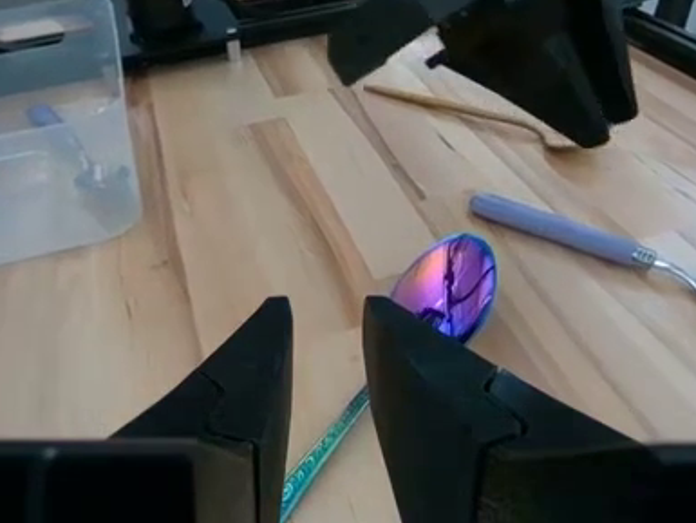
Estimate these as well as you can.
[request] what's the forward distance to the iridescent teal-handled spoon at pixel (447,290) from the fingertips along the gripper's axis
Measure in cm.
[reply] 13.4 centimeters.
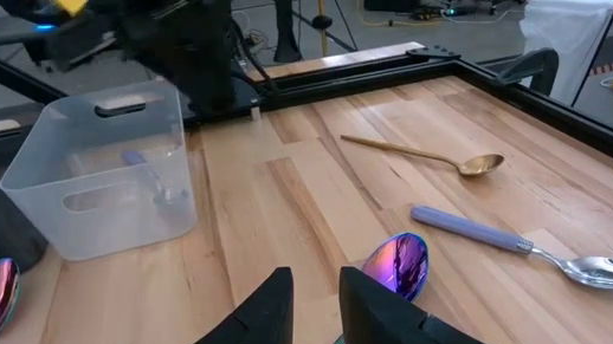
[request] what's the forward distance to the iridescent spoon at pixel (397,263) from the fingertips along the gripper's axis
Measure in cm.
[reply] 13.5 centimeters.
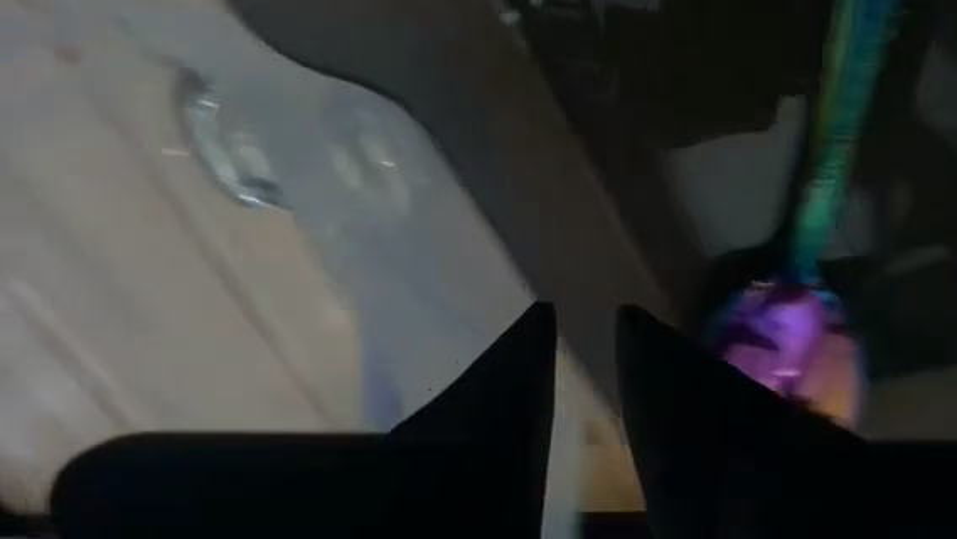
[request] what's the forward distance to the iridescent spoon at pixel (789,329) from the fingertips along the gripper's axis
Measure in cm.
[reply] 4.2 centimeters.
